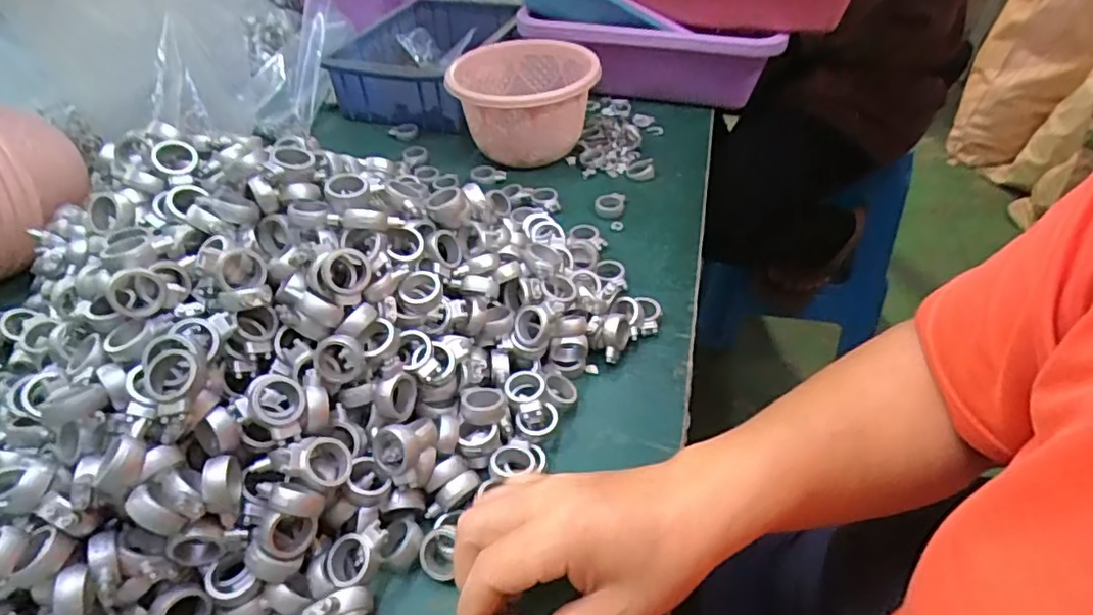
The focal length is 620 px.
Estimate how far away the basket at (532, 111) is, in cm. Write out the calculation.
Opposite edges: (444, 78), (600, 78)
Physical span ≈ 15.3 cm
Span in pixels = 600 - 444 = 156 px
Depth = focal length · physical span / span in pixels = 620 · 15.3 / 156 = 60.8 cm
